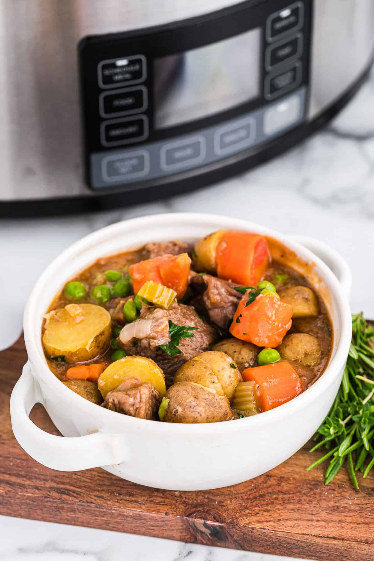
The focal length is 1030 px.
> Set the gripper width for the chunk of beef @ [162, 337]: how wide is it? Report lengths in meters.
0.035 m, roughly.
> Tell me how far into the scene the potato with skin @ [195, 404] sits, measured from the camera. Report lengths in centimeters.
44.7 cm from the camera.
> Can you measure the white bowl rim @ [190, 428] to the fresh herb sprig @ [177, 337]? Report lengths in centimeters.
I get 6.9 cm.
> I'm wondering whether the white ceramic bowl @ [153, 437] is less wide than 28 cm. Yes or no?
yes
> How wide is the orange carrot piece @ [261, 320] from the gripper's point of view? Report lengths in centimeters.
Around 2.5 cm, I'd say.
